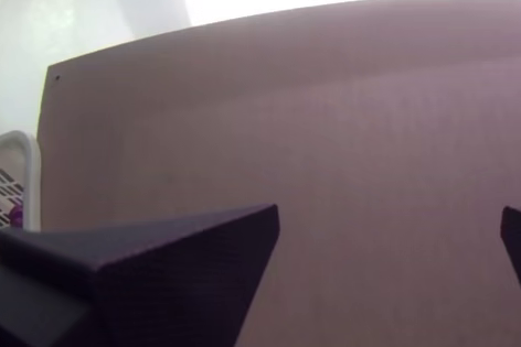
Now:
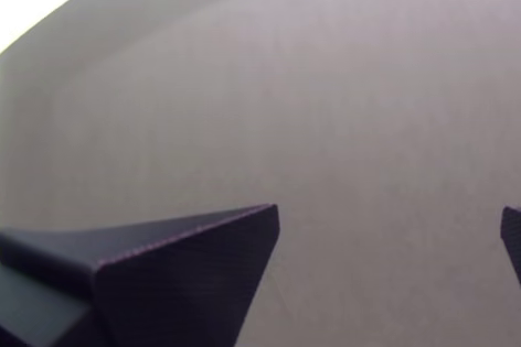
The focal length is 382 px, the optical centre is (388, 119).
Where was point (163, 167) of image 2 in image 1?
hidden
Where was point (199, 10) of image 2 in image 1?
[286, 87]
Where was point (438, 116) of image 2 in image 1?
[469, 216]
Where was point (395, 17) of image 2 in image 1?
[447, 131]
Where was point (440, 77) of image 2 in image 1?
[475, 186]
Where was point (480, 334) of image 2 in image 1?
out of view
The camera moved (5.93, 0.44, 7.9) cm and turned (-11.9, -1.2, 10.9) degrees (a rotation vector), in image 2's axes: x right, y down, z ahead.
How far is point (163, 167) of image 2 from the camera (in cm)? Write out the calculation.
Match in image 1: hidden, so can't triangulate
Depth ≈ 26.0 cm
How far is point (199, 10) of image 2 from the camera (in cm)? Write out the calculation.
Match in image 1: (286, 87)
Lens distortion: too large to triangulate
Depth ≈ 30.9 cm
